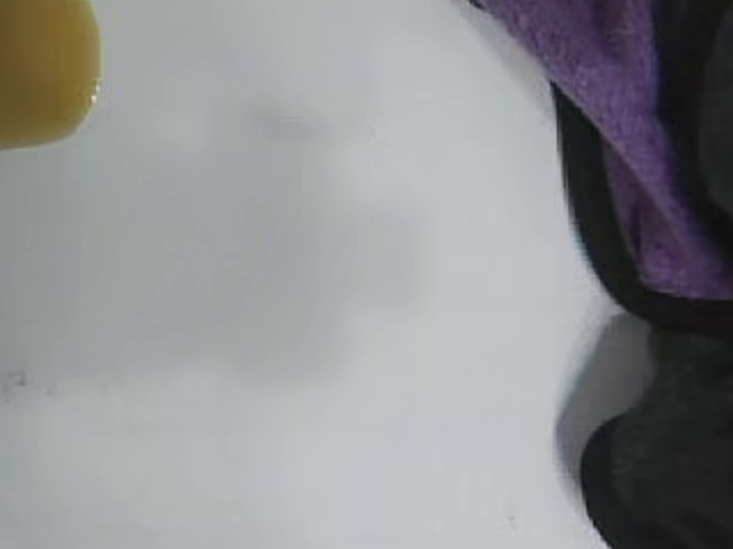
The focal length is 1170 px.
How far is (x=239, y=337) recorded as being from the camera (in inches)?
10.45

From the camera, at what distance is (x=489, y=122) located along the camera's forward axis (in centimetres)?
25.8

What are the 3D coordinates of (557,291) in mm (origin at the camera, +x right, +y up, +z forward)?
(41, -4, 258)

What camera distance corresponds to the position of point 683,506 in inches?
9.59

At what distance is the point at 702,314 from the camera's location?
0.784 feet

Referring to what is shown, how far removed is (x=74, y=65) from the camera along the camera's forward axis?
26.6 cm

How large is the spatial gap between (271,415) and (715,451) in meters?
0.09

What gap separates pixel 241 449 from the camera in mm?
266

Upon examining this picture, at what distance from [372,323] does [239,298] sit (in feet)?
0.10

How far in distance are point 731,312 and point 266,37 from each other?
113mm

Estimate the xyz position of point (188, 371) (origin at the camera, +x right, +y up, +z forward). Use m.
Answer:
(-0.041, -0.022, 0.267)

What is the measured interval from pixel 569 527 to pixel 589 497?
1.0 centimetres

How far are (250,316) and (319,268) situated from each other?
0.02 metres

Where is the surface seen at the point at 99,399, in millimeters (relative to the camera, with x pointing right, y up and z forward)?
(-62, -29, 269)

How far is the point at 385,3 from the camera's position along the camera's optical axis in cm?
25.9

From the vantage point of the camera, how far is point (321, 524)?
265 mm

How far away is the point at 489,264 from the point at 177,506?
90mm

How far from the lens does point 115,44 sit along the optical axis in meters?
0.27
